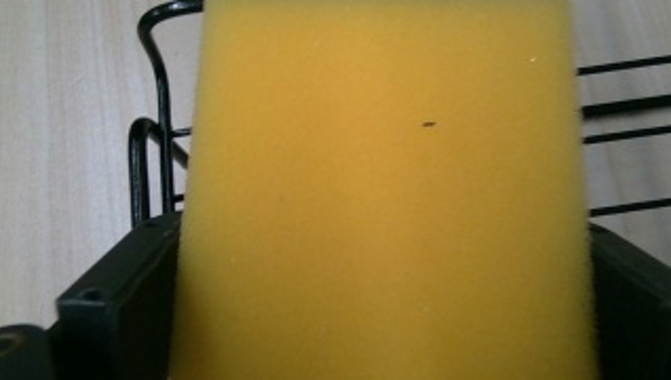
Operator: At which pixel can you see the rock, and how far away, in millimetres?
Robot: I'd need a view that shows the rock, and this one doesn't.
Operator: What depth would a depth sensor at the camera report for the spot at pixel (454, 193), in millimetres? Tell me briefly.
Robot: Around 71 mm.
Operator: Where in the image can you see the yellow sponge?
Robot: (380, 224)
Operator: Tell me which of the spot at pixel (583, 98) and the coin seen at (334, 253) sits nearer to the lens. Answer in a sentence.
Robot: I can't answer that: there isn't a coin in the photo.
